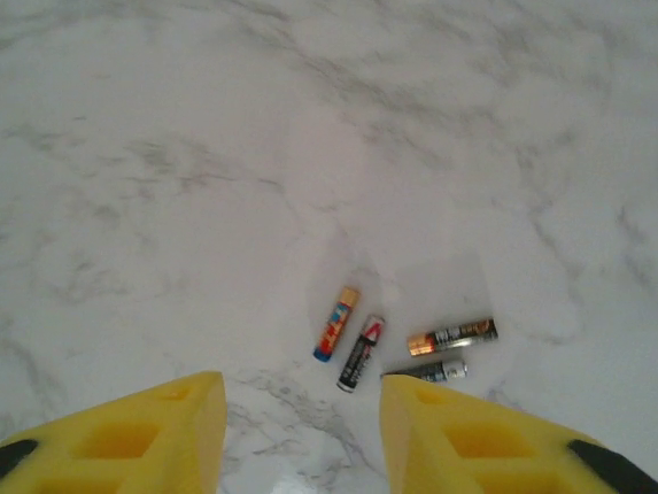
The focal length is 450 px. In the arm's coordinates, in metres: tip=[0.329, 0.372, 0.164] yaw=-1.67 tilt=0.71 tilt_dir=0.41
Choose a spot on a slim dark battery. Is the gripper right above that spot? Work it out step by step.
Slim dark battery: pixel (434, 372)
Where the gripper would land: (417, 341)
Gap right in the image ≈ 0.007 m
Gap up in the image ≈ -0.015 m
Image right, in the arm's axes = (cos(yaw), sin(yaw)) = (cos(-1.67), sin(-1.67)) = (-0.099, -0.995)
Image up, in the arm's axes = (-sin(yaw), cos(yaw)) = (0.995, -0.099)
Move = gap right × image right + gap up × image up = 0.007 × (-0.099, -0.995) + (-0.015) × (0.995, -0.099) = (-0.016, -0.005) m
New position = tip + move = (0.329, 0.372) + (-0.016, -0.005) = (0.313, 0.367) m
Length of the move = √((-0.016)² + (-0.005)²) = 0.017 m
Lined up (within 0.02 m)? 0.017 < 0.02, so yes
